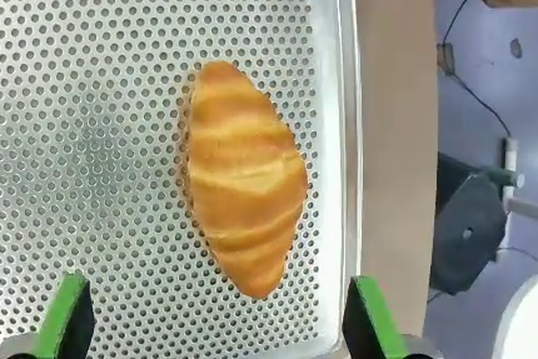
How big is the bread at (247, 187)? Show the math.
Real size ≈ 13.0 cm
Opposite edges: (247, 78), (247, 294)
Size in the image = 294 − 78 = 216 px
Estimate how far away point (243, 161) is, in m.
0.24
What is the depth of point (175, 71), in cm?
26.5
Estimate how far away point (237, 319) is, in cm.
30.2
